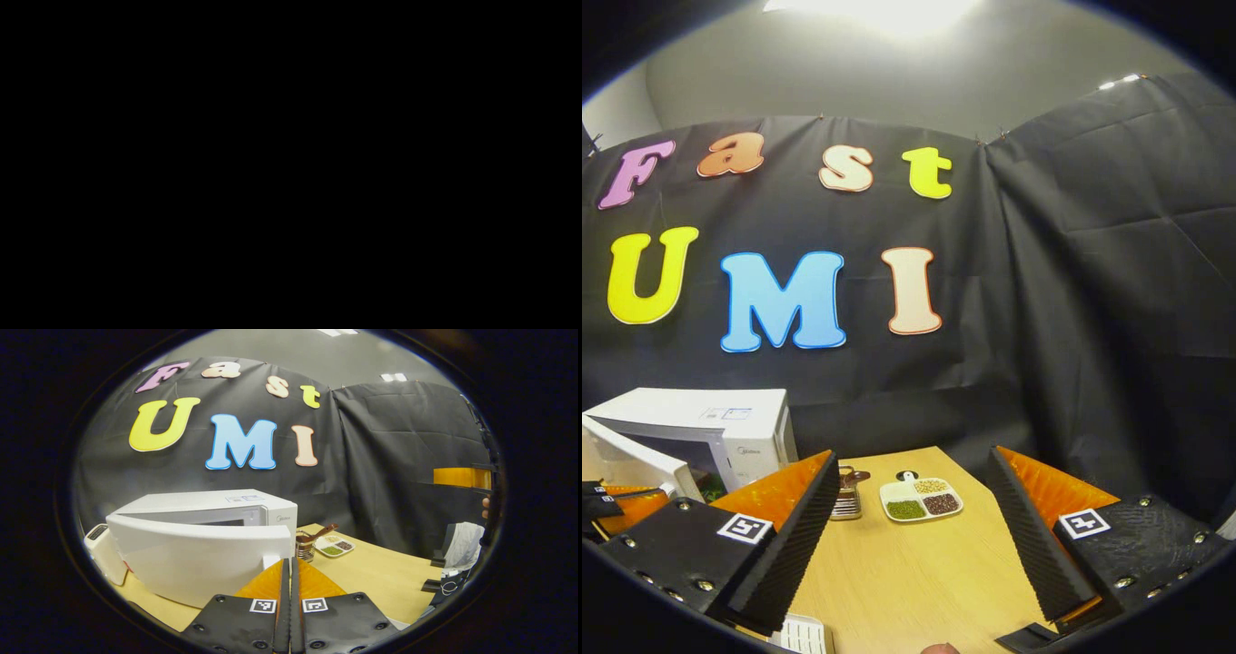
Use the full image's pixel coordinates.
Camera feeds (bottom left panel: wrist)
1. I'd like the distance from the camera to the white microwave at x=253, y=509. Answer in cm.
30.7 cm.
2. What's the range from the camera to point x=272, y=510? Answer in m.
0.296 m.
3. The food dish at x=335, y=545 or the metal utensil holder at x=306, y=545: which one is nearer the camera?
The metal utensil holder.
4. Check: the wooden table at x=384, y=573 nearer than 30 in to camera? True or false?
True.
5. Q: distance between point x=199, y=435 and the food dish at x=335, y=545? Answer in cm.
81.5 cm.
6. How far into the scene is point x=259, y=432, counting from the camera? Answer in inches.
26.9 in.
